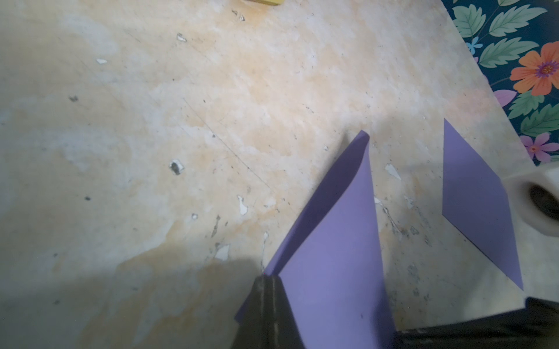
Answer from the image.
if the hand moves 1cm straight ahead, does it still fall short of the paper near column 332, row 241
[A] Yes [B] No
A
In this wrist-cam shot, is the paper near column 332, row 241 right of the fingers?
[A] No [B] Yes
B
